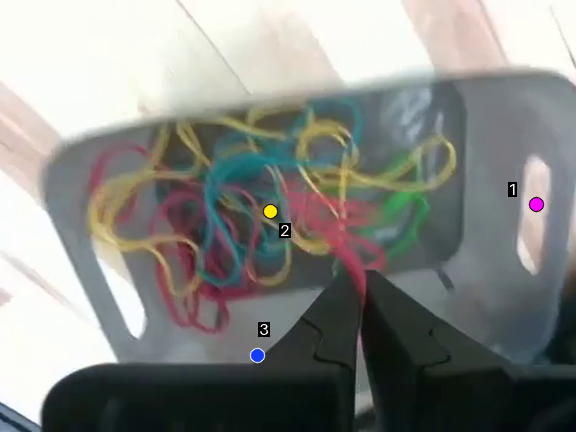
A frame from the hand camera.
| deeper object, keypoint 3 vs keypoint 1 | keypoint 3 |
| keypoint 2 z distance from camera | 9 in |
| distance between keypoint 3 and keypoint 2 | 5 in |
